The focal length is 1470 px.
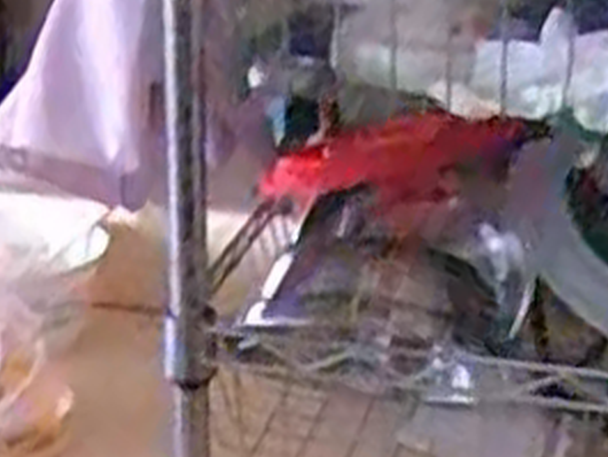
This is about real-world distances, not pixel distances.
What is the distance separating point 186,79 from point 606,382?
245 millimetres

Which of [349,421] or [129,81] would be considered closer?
[129,81]

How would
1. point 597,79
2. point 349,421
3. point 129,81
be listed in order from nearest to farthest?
point 597,79 < point 129,81 < point 349,421

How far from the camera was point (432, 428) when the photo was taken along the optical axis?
0.79 m

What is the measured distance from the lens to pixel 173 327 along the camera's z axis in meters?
0.73

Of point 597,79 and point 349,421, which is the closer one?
point 597,79

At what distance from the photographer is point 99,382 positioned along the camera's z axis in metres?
1.09

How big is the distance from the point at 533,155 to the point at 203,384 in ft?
0.77

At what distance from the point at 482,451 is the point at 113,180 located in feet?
0.78

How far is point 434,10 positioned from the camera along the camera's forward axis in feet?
2.33

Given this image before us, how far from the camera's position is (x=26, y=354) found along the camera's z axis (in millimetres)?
806

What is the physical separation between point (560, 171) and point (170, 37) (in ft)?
0.90

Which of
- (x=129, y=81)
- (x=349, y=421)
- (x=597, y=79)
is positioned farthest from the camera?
(x=349, y=421)

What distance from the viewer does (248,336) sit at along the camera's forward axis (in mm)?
717

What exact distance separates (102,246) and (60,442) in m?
0.22

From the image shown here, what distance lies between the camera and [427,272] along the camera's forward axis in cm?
75.6

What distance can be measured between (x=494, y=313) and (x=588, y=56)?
164 mm

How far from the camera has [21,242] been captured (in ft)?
3.53

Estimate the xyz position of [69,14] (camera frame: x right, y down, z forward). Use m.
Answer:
(-0.117, -0.107, 0.743)

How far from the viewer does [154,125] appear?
2.351 ft

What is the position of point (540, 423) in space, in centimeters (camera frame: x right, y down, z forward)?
(12.2, 10.0, 75.6)

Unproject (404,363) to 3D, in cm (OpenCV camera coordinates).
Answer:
(4.8, 6.4, 69.7)
